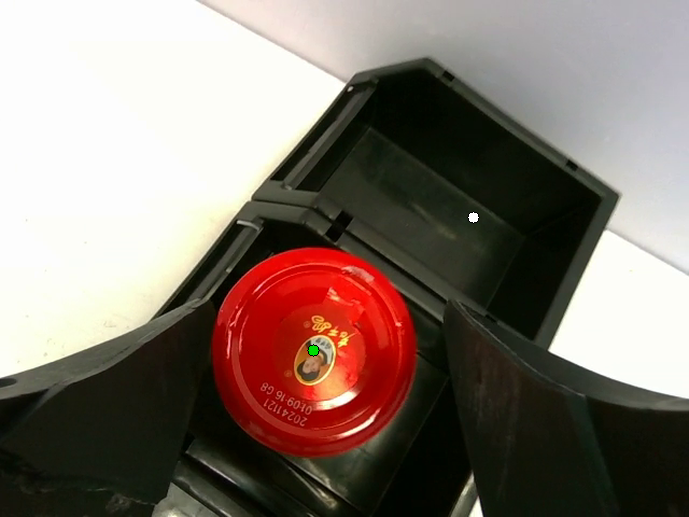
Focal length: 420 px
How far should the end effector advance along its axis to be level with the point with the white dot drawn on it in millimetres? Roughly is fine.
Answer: 145 mm
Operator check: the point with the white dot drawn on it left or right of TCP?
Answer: Right
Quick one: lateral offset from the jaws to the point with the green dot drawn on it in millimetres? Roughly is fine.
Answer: 3 mm left
